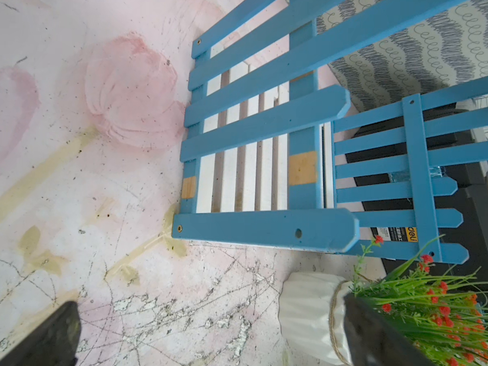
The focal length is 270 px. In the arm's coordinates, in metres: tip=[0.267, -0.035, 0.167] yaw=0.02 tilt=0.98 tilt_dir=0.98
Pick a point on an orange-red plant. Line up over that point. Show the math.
Orange-red plant: pixel (439, 317)
Spot straight below the gripper: (80, 277)
Offset right in the image ≈ 0.276 m
Offset up in the image ≈ -0.040 m
Image right, in the arm's axes = (cos(yaw), sin(yaw)) = (cos(0.02), sin(0.02)) = (1.000, 0.020)
Image up, in the arm's axes = (-sin(yaw), cos(yaw)) = (-0.020, 1.000)
Move = offset right × image right + offset up × image up = 0.276 × (1.000, 0.020) + (-0.040) × (-0.020, 1.000) = (0.277, -0.034) m
Target = tip + move = (0.267, -0.035) + (0.277, -0.034) = (0.544, -0.069) m
Length of the move = √(0.277² + (-0.034)²) = 0.279 m
Lined up before moving (within 0.02 m)? 0.279 ≥ 0.02, so no
